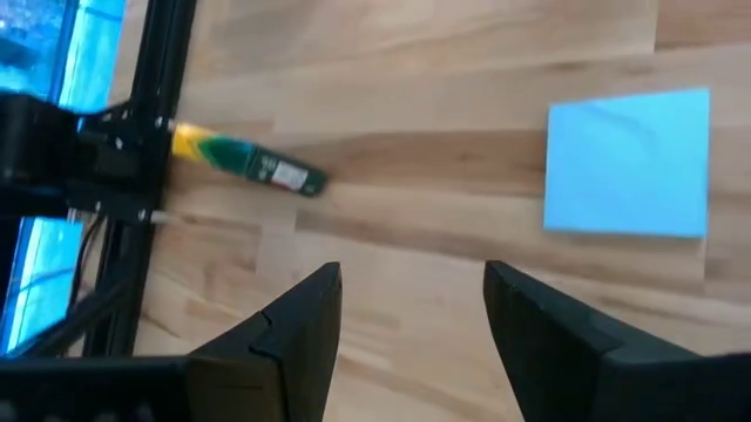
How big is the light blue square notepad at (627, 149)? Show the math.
Real span: about 7.6 cm
Edge pixels: (625, 233), (629, 95)
Span in pixels = sqrt((629 - 625)^2 + (233 - 95)^2) = 138 px
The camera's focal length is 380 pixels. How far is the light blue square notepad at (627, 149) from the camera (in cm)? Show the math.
Depth = focal length * real span / span in pixels = 380 * 7.6 / 138 = 20.9 cm
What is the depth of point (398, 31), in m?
0.299
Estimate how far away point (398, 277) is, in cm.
27.5
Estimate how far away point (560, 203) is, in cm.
22.1
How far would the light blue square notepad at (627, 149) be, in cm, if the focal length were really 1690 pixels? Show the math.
Depth = focal length * real span / span in pixels = 1690 * 7.6 / 138 = 93.1 cm
